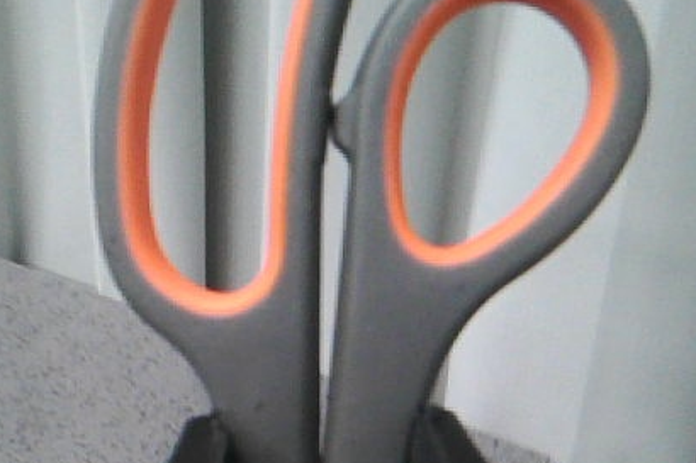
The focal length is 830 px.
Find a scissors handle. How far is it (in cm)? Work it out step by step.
Position in the image: (250, 340)
Edge pixels: (98, 202), (318, 220)
Size in the image = sqrt((318 - 98)^2 + (220 - 202)^2) = 221 px
True size: about 3.2 cm
Distance = focal length * true size / size in the image = 830 * 3.2 / 221 = 12.0 cm
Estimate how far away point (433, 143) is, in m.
0.433
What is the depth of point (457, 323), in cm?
11.4
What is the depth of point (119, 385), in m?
0.455
